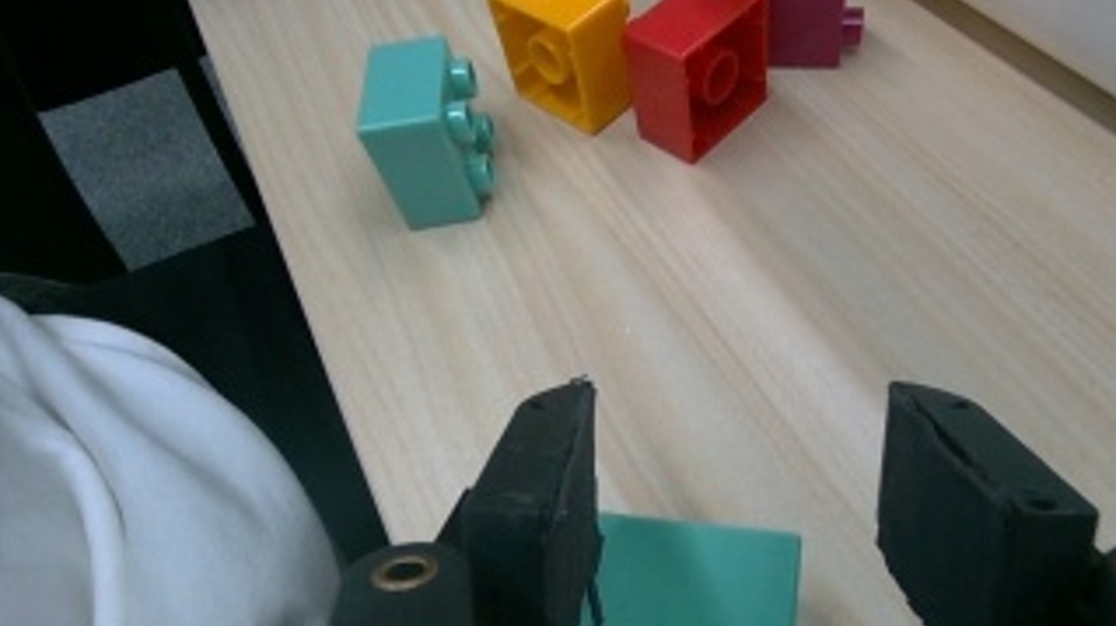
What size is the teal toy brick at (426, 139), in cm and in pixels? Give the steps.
True size ≈ 4.2 cm
Edge pixels: (408, 43), (443, 221)
Apparent size = sqrt((443 - 408)^2 + (221 - 43)^2) = 181 px
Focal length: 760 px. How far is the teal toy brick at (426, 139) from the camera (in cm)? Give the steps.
Depth = focal length * true size / apparent size = 760 * 4.2 / 181 = 17.6 cm
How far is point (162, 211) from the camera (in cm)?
114.2
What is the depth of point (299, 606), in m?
0.18
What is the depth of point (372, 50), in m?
0.18
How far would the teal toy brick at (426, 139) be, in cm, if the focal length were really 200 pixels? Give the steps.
Depth = focal length * true size / apparent size = 200 * 4.2 / 181 = 4.6 cm
